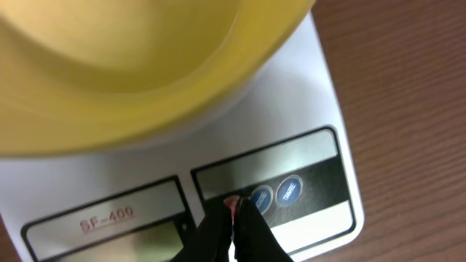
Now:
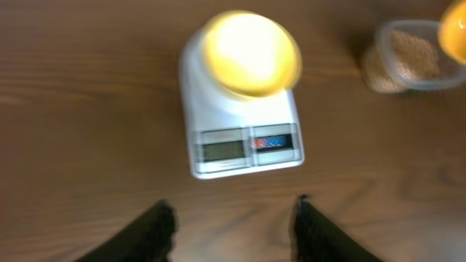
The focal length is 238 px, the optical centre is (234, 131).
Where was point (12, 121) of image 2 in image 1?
out of view
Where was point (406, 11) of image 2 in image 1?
out of view
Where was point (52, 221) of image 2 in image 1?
out of view
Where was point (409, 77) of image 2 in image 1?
out of view
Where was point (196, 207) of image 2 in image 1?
out of view
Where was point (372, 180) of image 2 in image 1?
out of view
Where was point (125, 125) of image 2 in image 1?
out of view
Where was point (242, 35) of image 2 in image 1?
out of view
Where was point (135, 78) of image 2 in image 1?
out of view
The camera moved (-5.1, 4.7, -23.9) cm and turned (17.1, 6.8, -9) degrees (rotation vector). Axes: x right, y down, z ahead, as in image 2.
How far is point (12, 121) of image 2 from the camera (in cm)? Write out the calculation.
Match in image 1: out of view, so can't triangulate
Depth by eye ≈ 28.5 cm
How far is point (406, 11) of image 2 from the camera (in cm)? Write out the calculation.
Match in image 1: out of view, so can't triangulate
Depth by eye ≈ 51.3 cm
